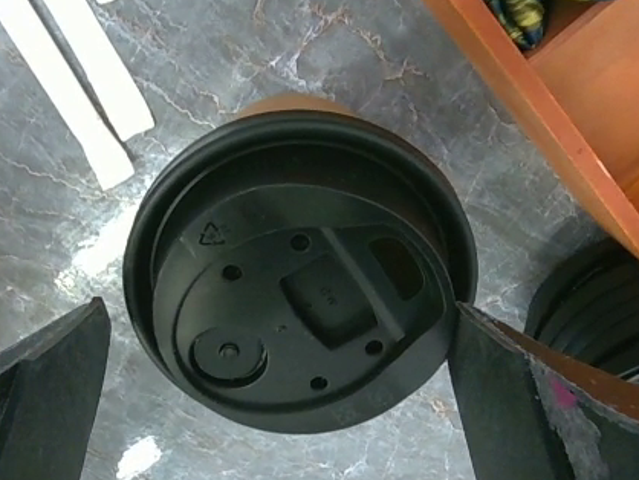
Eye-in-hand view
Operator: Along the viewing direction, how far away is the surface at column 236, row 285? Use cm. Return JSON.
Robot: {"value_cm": 13.4}
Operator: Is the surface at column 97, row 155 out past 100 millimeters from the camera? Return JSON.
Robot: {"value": true}
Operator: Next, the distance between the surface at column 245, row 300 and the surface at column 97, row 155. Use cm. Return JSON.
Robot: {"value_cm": 12.0}
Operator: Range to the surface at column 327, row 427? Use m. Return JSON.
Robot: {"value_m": 0.156}
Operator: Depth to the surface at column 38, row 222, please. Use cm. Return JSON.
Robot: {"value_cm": 23.6}
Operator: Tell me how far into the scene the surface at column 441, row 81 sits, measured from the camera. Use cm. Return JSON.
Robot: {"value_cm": 22.3}
